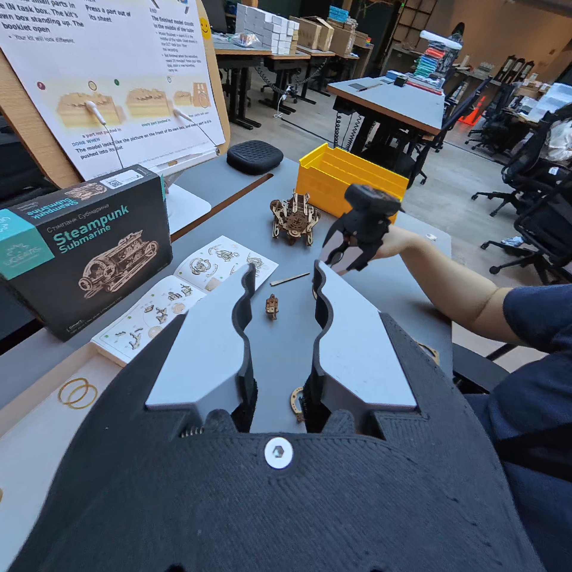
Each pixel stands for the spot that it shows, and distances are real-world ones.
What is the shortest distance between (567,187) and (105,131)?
2615 millimetres

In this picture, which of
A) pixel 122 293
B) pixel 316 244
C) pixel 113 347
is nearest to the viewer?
pixel 113 347

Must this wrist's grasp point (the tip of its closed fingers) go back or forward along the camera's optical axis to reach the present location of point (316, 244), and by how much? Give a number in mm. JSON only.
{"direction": "forward", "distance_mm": 426}

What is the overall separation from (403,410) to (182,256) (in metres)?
0.47

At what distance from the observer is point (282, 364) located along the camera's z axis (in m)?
0.37

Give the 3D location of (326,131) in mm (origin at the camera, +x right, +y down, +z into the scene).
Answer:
(617, -2349, 3642)

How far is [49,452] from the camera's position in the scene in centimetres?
24.8

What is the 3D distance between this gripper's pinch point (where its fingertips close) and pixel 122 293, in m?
0.33

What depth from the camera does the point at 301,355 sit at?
0.39 metres

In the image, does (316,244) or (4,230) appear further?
(316,244)

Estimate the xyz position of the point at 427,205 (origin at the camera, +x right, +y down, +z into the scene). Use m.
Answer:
(1.626, -0.929, 2.755)

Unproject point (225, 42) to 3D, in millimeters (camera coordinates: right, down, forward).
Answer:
(-528, -2138, 2110)

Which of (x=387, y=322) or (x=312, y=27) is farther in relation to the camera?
(x=312, y=27)

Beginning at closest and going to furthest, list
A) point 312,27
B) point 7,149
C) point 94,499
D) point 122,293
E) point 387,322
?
point 94,499
point 387,322
point 122,293
point 7,149
point 312,27

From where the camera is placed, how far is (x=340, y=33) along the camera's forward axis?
4.56 meters

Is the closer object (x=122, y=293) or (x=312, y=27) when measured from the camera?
(x=122, y=293)

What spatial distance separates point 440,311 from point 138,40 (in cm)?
68.7

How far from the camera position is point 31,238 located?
220 millimetres

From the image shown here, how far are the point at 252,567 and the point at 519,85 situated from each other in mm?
7592

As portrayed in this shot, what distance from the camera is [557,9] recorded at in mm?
4180

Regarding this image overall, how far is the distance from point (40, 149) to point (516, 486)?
66.2 centimetres

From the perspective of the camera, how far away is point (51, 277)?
0.26m

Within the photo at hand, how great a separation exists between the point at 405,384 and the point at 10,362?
17.05 inches

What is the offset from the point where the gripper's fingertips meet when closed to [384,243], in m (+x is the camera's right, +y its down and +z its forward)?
(0.175, -0.061, 0.273)

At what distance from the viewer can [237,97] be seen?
9.574 ft

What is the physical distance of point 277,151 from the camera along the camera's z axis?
780 mm

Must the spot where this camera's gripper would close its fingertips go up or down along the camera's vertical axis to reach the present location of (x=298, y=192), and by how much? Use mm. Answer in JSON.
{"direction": "up", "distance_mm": 250}
